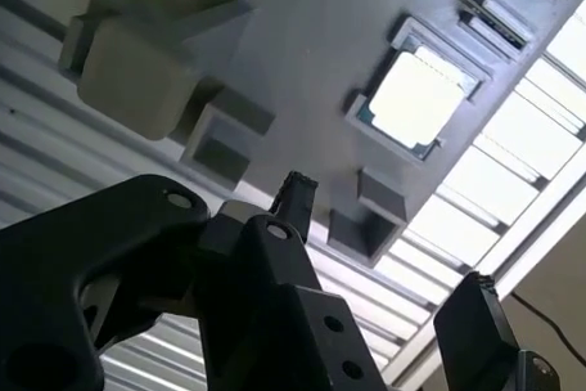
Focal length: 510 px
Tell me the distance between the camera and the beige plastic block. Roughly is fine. 6 inches
